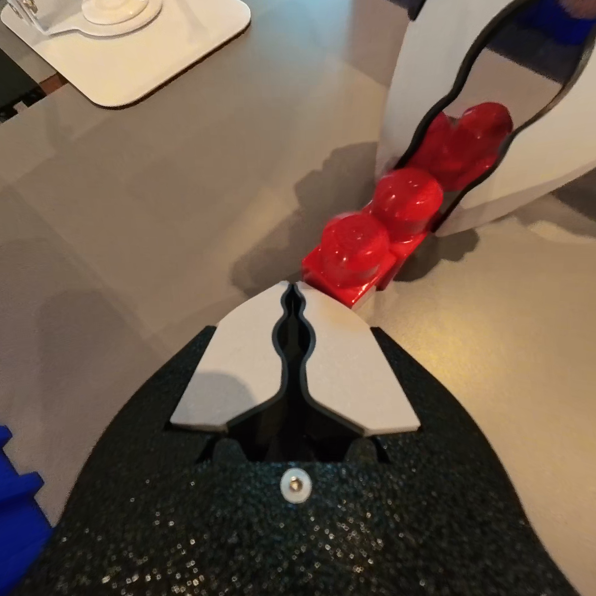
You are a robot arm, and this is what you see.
Can you tell how far the point at column 3, row 22 is from the camera?
[A] 26.4 cm
[B] 57.4 cm
[C] 124.8 cm
A

How long would a straight line from the red two-stud mega block at pixel column 369, row 248 to the grey table at pixel column 150, row 210 be?
[A] 15.9 cm
[B] 7.3 cm
A

How far from the camera would you say the grey table at pixel column 150, row 210 is?
[A] 4.9 cm
[B] 18.1 cm
[C] 9.4 cm
B

